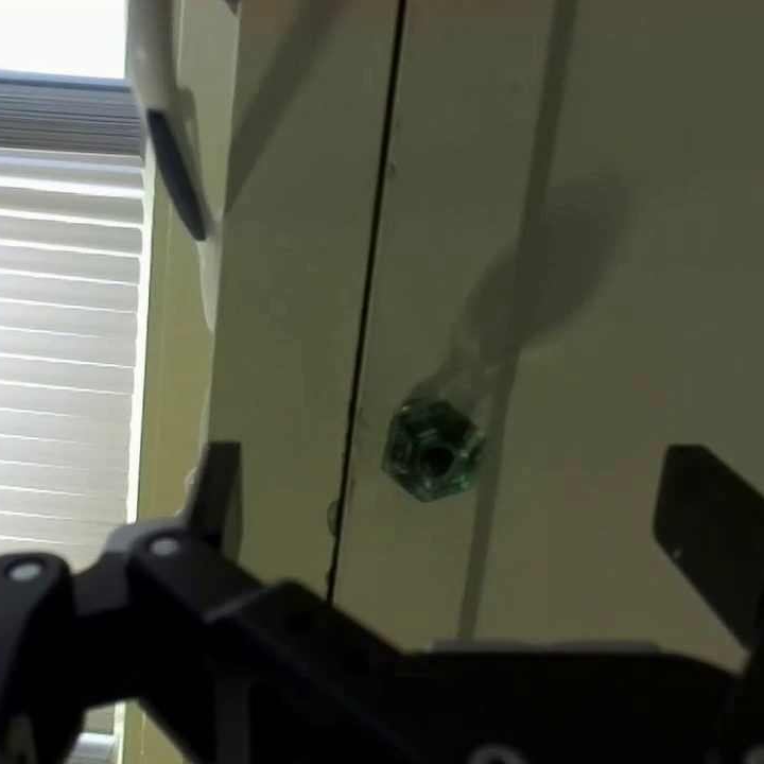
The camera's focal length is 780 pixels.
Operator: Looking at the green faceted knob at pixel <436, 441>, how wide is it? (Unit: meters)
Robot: 0.028
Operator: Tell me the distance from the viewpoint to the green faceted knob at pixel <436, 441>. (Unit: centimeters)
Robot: 23.4
